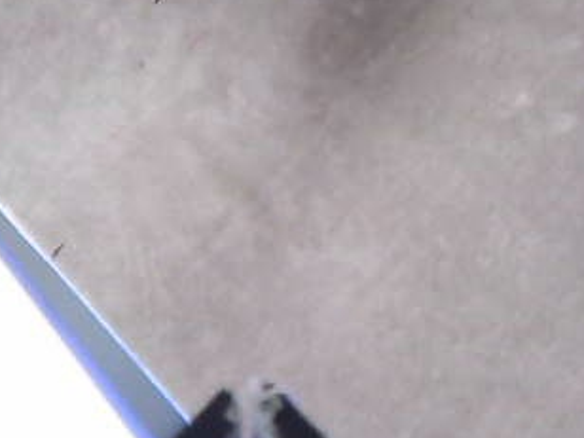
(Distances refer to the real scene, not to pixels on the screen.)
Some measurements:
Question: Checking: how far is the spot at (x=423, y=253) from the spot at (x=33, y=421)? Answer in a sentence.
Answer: From the spot at (x=423, y=253) to the spot at (x=33, y=421) it is 225mm.

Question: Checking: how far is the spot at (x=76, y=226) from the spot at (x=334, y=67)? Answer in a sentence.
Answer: From the spot at (x=76, y=226) to the spot at (x=334, y=67) it is 168mm.

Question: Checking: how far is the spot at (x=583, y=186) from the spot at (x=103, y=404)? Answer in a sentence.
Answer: From the spot at (x=583, y=186) to the spot at (x=103, y=404) it is 257mm.

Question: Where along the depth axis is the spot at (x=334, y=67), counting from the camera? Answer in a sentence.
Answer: The spot at (x=334, y=67) lies at roughly 447mm from the camera.

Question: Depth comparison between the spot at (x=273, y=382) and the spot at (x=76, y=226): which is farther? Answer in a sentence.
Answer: Comparing the spot at (x=273, y=382) with the spot at (x=76, y=226), the object at greater depth is the spot at (x=76, y=226).

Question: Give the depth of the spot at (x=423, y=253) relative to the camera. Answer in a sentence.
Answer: The estimated depth of the spot at (x=423, y=253) from the camera is 399mm.

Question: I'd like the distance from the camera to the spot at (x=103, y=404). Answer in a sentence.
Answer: The z-distance from the camera to the spot at (x=103, y=404) is 436mm.

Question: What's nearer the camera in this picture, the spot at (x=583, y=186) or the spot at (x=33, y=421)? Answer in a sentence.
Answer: Between the spot at (x=583, y=186) and the spot at (x=33, y=421), the one closer to the camera is the spot at (x=583, y=186).

